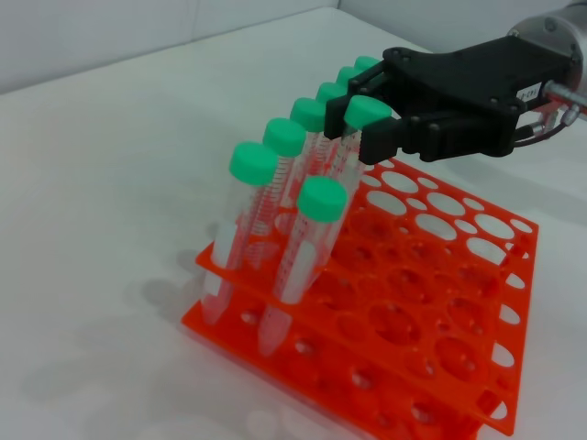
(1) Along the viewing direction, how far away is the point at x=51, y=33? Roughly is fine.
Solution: ~45 cm
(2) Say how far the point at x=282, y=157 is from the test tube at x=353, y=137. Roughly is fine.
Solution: ~4 cm
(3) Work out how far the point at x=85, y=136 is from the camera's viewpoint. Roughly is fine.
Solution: ~43 cm
